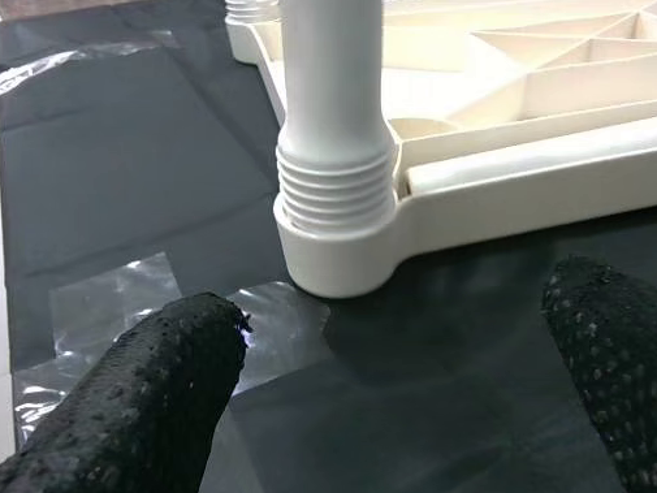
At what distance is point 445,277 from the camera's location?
217 mm

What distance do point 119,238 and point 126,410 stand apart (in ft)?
0.680

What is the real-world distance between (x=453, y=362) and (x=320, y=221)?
0.070 meters

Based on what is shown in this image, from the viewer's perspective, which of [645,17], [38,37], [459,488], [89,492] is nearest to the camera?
[89,492]

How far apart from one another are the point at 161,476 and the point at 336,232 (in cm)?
13.5

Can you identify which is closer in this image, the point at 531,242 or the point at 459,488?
the point at 459,488

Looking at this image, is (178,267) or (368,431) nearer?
(368,431)

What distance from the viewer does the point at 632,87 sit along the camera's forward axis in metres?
0.291

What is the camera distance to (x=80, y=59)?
0.438 meters

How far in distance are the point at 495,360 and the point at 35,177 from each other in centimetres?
26.2

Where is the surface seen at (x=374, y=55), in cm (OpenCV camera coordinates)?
(1.5, -6.1, 16.8)

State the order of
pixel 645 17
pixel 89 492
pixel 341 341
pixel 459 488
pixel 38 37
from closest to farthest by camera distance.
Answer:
pixel 89 492 → pixel 459 488 → pixel 341 341 → pixel 645 17 → pixel 38 37

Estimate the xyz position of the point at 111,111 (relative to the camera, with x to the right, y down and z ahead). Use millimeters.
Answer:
(-144, -90, 362)

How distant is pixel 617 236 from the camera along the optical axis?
0.752ft

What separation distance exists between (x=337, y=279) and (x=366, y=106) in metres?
0.066

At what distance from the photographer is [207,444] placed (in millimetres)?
80

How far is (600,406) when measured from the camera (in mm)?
77

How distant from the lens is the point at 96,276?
23.3cm

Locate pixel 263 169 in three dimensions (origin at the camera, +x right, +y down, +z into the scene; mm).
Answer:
(-36, -42, 297)

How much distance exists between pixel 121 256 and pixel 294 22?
138mm

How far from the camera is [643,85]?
291 mm

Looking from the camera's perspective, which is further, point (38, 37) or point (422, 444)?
point (38, 37)

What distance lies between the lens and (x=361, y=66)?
0.547ft
